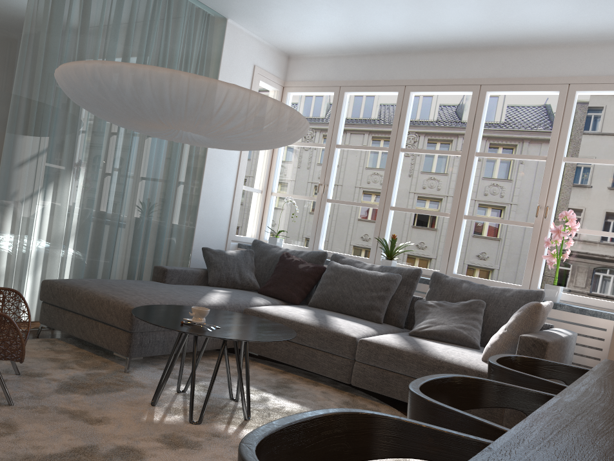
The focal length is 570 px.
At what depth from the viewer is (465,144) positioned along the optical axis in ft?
16.1

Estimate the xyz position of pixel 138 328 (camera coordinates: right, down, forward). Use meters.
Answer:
(-1.00, 0.58, 3.35)

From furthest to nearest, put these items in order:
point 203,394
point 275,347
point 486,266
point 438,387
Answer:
point 486,266
point 275,347
point 203,394
point 438,387

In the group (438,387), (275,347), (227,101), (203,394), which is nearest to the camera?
(438,387)

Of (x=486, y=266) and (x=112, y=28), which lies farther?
(x=486, y=266)

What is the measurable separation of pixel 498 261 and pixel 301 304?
5599 cm

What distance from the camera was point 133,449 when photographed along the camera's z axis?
225cm

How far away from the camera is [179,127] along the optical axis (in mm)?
3145

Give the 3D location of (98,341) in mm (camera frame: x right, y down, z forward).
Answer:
(-1290, 687, 3471)

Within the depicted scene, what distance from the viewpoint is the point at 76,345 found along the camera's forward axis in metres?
3.78

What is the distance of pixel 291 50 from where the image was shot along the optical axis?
5.84 metres

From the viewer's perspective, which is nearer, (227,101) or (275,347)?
(227,101)

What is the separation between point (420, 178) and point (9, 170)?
6132cm

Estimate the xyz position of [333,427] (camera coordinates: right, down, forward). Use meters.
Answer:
(0.05, 0.35, 1.00)

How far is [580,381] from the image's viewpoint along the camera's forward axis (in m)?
1.71

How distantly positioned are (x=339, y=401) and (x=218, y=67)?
10.6 ft

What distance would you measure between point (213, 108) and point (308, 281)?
6.92ft

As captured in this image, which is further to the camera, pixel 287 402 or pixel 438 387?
pixel 287 402

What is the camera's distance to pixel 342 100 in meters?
5.64

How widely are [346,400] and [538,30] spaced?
3.09 m

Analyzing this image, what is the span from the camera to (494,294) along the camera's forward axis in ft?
13.2

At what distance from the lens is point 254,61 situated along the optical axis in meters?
5.64

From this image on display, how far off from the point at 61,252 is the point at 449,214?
3132 millimetres
